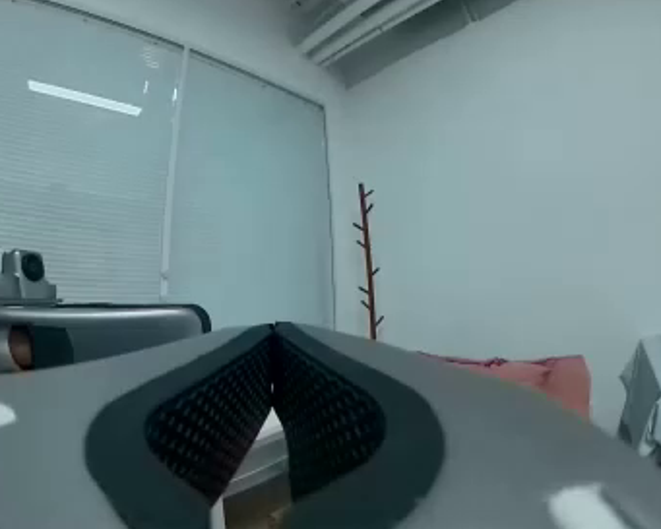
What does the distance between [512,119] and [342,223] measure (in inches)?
47.64

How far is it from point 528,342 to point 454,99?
1.405 metres

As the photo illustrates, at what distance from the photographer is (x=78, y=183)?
84.6cm

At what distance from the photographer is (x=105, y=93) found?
2.840 feet

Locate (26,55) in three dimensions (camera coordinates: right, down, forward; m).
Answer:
(-1.201, -0.757, 0.580)

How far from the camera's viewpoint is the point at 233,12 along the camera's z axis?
1302mm

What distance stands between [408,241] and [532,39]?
1.405m

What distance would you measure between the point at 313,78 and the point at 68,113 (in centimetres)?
160.3

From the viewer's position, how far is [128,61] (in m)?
0.914

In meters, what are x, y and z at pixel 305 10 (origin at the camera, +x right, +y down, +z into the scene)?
(-0.131, -1.955, 1.736)

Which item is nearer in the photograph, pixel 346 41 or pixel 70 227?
pixel 70 227

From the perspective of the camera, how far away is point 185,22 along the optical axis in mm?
1089

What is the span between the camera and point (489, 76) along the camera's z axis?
1.406 meters

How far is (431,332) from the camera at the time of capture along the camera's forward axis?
5.874 feet

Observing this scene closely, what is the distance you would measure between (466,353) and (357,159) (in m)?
1.449

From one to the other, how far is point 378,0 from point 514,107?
100.0cm

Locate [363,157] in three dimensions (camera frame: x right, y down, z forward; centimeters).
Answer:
(25.7, -76.4, 205.3)

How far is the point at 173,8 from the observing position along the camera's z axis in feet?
3.365

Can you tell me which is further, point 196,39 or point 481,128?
point 481,128

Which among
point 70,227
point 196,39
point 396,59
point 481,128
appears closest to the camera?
point 70,227

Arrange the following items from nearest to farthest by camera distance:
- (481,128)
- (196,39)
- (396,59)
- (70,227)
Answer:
(70,227) → (196,39) → (481,128) → (396,59)

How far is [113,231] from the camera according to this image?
96.9cm

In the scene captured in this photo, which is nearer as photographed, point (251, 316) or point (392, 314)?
point (251, 316)
